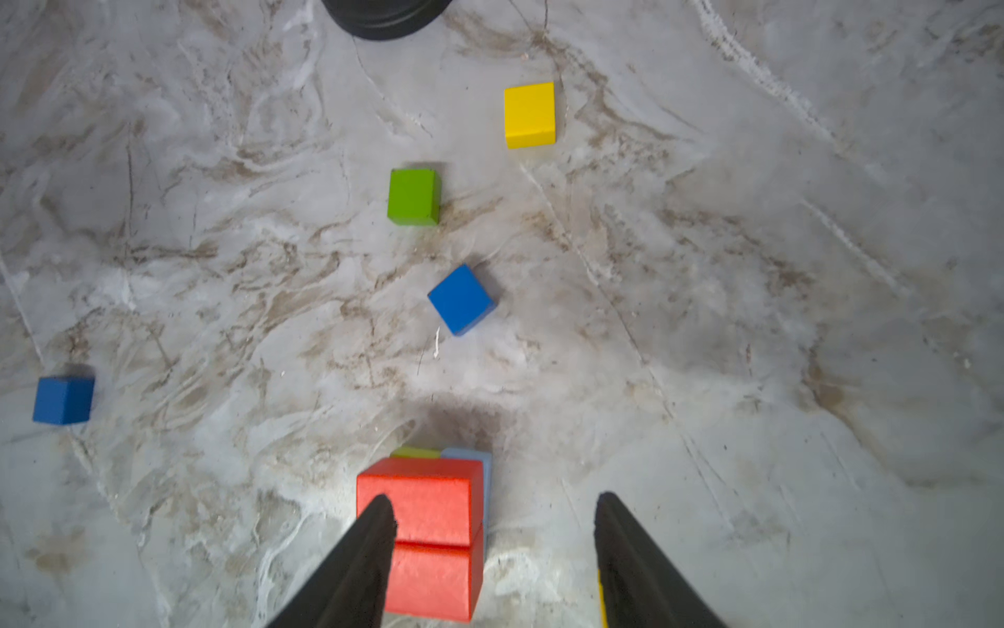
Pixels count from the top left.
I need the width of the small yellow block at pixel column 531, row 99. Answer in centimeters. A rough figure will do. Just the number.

3

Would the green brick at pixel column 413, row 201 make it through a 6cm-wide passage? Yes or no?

yes

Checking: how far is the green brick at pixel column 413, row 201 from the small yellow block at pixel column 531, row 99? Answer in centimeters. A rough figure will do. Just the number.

9

